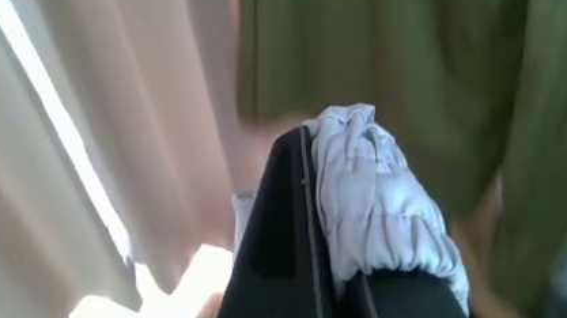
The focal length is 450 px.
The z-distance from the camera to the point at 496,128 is 47.9 centimeters.
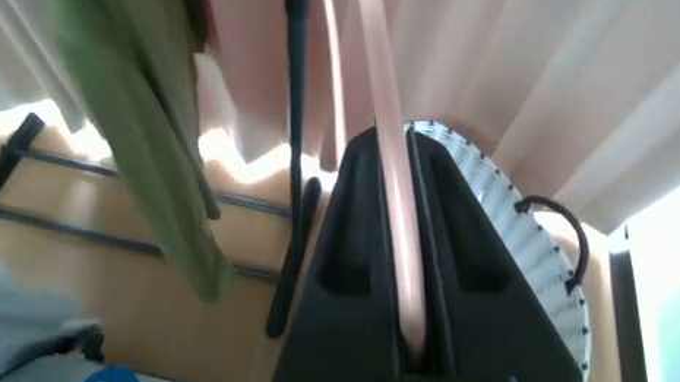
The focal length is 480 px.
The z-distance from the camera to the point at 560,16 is 68.4 centimeters.
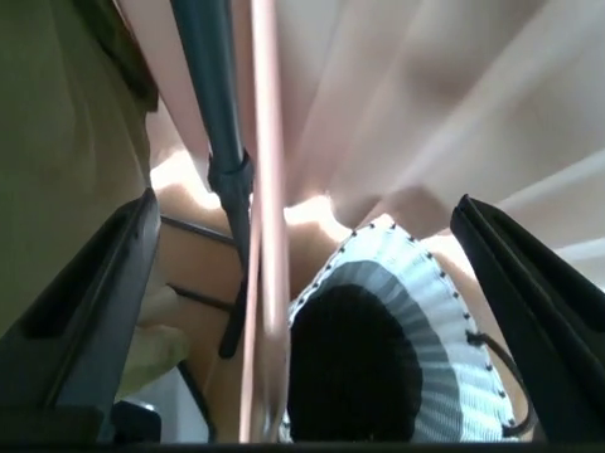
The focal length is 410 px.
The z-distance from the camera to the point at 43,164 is 29.2 centimeters.
